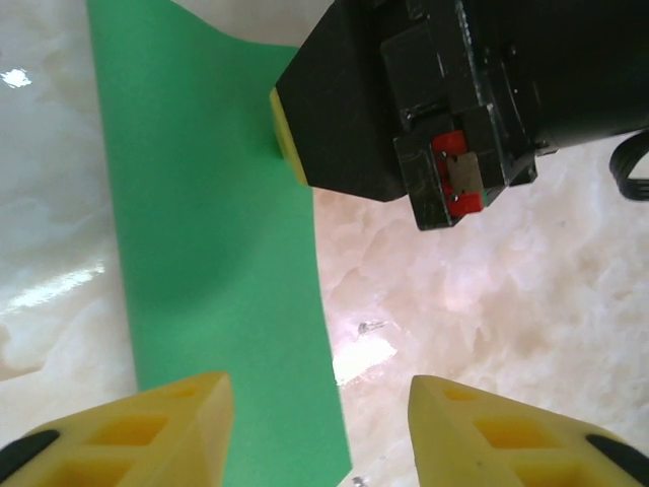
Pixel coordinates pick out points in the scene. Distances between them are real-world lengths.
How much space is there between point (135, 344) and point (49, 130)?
0.278 ft

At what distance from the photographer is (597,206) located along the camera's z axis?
264 millimetres

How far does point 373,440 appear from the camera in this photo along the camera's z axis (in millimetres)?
203

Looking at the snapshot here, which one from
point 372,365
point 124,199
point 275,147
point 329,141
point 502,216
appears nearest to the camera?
point 329,141

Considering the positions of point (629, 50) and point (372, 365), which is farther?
point (372, 365)

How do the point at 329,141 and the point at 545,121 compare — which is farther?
the point at 329,141

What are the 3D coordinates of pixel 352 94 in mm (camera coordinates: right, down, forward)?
(10, -43, 114)

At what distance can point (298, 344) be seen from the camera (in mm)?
184

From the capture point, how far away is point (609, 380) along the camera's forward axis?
0.280 metres

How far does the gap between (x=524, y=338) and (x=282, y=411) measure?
15.7cm

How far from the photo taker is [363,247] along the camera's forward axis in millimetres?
195

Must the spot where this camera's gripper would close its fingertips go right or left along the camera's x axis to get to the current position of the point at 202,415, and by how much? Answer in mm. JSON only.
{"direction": "left", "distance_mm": 22}

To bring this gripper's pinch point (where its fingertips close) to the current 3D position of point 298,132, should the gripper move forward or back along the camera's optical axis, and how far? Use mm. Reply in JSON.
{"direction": "forward", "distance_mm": 41}

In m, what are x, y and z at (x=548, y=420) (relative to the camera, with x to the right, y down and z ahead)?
(0.040, 0.030, 0.068)

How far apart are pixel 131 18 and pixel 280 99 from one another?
7.0 cm

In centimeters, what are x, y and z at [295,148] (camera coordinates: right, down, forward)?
(-0.8, -3.4, 13.9)

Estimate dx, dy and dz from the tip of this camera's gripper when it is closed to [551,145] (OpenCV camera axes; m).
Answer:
(0.059, -0.060, 0.008)

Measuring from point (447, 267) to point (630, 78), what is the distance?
0.473 ft

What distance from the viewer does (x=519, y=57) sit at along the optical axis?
86mm

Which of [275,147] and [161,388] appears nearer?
[161,388]

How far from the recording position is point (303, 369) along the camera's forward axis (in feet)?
0.609

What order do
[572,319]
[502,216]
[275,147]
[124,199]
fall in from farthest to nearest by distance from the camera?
1. [572,319]
2. [502,216]
3. [275,147]
4. [124,199]

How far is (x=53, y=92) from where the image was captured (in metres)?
0.140

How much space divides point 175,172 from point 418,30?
0.358 feet

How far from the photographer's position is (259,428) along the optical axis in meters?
0.178

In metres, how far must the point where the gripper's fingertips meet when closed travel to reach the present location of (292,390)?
0.096
